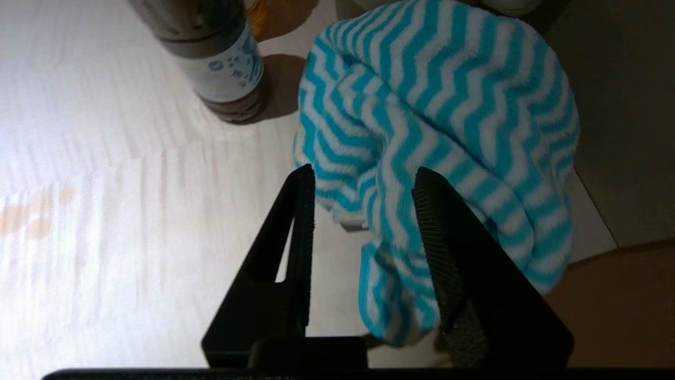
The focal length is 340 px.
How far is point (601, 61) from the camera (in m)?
0.236
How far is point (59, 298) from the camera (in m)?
0.276
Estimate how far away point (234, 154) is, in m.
0.312
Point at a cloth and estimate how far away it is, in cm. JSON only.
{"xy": [436, 93], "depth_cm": 19.8}
